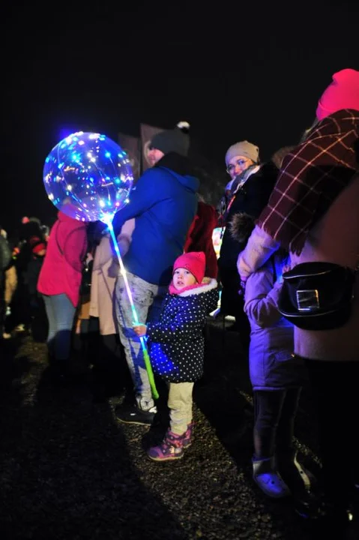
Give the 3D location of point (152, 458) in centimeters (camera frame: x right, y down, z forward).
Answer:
(-21, 143, 316)

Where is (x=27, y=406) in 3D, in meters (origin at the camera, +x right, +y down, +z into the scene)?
(-1.55, 1.38, 4.23)

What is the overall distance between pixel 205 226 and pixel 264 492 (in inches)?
109

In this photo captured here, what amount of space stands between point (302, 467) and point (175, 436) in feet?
3.10

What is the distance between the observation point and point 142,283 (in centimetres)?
373

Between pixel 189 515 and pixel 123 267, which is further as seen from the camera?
pixel 123 267

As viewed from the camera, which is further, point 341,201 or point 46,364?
point 46,364

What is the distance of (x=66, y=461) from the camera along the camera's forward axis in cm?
319

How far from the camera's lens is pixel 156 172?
3549 millimetres

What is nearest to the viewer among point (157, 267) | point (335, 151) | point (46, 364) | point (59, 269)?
point (335, 151)

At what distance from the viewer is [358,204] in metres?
1.72

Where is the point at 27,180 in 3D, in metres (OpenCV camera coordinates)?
(-10.80, -6.36, 29.52)

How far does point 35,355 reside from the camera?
5.98 metres

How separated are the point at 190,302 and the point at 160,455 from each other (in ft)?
3.86

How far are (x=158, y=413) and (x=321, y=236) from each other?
2.78 meters

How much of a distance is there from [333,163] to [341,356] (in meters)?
0.81

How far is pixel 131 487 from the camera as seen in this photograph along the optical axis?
285 centimetres

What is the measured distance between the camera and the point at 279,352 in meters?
2.63

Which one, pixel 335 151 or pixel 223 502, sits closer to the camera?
pixel 335 151

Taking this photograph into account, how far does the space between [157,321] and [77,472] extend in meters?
1.36

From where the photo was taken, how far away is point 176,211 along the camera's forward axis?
371 cm

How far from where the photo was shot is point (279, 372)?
2.63 m

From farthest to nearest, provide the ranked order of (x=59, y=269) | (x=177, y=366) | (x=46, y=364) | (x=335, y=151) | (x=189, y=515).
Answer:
(x=46, y=364), (x=59, y=269), (x=177, y=366), (x=189, y=515), (x=335, y=151)
